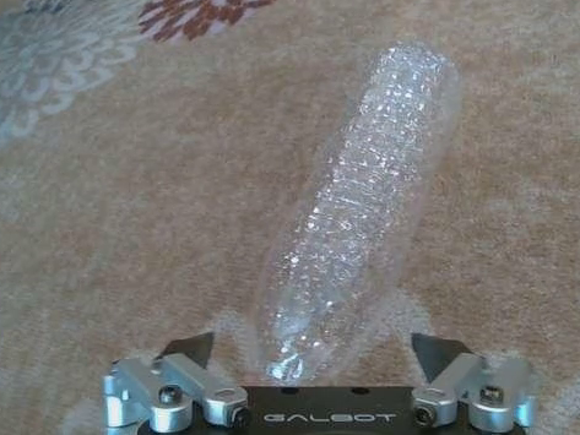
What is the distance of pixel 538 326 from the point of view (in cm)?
23.2

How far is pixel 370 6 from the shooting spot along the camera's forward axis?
0.48 metres

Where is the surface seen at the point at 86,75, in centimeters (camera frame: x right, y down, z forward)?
(-24.3, -17.0, 57.5)

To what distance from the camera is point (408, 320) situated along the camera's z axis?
0.840 ft

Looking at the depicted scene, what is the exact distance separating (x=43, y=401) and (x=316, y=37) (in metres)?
0.39

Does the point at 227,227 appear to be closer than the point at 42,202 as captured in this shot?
Yes

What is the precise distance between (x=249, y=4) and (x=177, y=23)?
0.312 feet

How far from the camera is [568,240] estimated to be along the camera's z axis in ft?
0.84

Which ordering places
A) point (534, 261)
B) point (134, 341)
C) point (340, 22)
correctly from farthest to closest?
point (340, 22), point (134, 341), point (534, 261)

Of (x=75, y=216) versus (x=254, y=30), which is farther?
(x=254, y=30)

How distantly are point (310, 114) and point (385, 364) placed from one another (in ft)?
0.74

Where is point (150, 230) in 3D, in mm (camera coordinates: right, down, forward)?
(-107, 10, 367)

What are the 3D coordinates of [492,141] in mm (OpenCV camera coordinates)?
(134, -50, 318)

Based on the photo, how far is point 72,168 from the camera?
45.6cm

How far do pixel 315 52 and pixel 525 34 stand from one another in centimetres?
18.0

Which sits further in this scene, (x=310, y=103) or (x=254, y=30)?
(x=254, y=30)

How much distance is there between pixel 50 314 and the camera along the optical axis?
34.1 centimetres

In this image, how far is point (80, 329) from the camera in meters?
0.32

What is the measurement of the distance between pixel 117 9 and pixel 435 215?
1.938 feet

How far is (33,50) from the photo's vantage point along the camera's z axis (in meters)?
0.68

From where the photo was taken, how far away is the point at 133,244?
36.2 cm

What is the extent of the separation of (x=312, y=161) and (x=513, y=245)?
15.6cm

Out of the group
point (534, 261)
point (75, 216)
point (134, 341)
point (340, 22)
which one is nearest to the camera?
point (534, 261)
